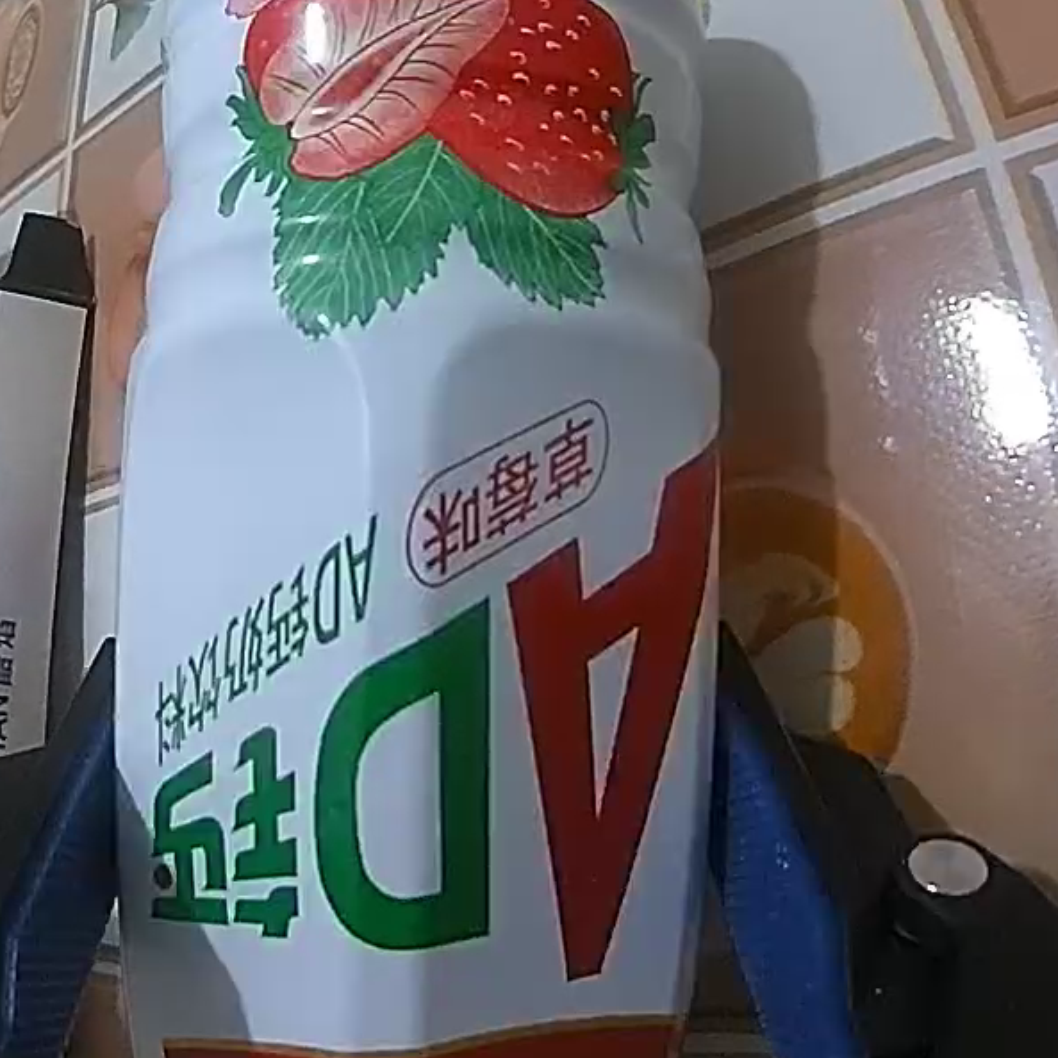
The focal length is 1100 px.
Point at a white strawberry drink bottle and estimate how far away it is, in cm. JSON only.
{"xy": [420, 373], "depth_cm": 9.0}
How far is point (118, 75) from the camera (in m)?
0.263
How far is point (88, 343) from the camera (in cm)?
23.5
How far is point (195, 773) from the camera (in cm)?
9.2
